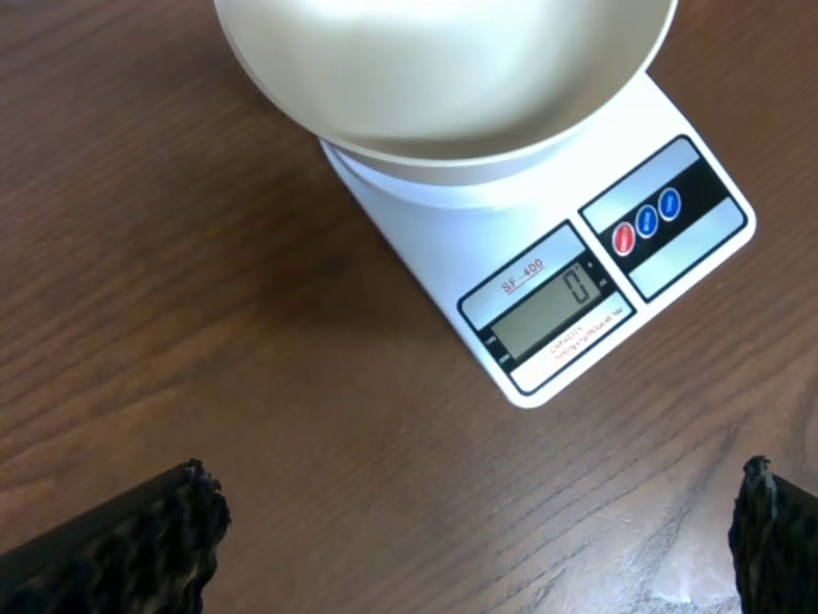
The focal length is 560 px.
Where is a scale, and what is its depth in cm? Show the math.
Position in the image: (553, 253)
Opposite edges: (421, 283), (668, 97)
Span in the image = sqrt((668 - 421)^2 + (283 - 97)^2) = 309 px
Actual span ≈ 15.1 cm
Depth = focal length * actual span / span in the image = 560 * 15.1 / 309 = 27.4 cm
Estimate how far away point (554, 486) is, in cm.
26.3
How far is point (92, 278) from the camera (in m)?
0.28
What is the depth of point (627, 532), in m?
0.26
